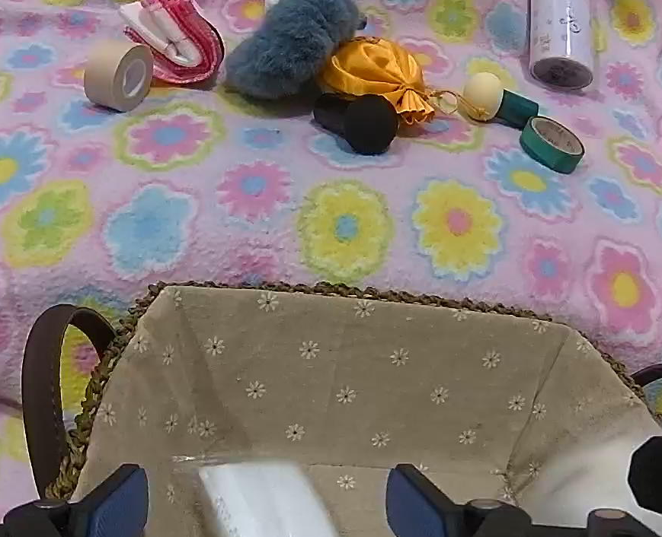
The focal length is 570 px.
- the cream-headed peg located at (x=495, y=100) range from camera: 16.0 inches.
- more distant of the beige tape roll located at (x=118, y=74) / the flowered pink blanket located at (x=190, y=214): The beige tape roll.
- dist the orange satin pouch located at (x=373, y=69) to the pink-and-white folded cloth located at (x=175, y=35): 5.4 inches.
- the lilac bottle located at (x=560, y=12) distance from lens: 18.8 inches.
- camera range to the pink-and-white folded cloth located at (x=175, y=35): 14.4 inches.
